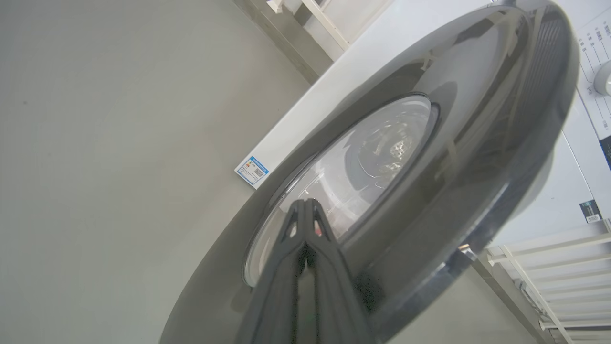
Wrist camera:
dist the surface at <142, 66> to the surface at <156, 233> (mm): 523
the surface at <156, 233> depth from viewpoint (mm): 567
range to the surface at <155, 259> (mm): 542
